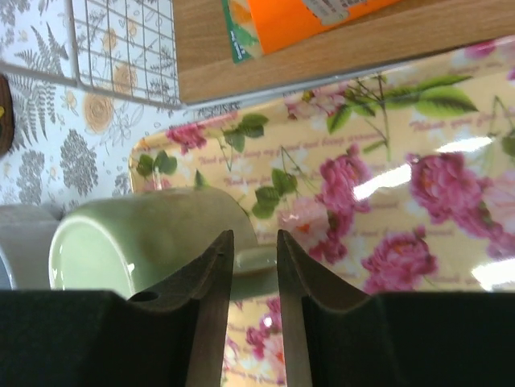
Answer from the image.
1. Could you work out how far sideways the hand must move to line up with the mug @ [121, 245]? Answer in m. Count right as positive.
-0.058
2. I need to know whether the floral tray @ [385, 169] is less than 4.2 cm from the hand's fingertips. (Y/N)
N
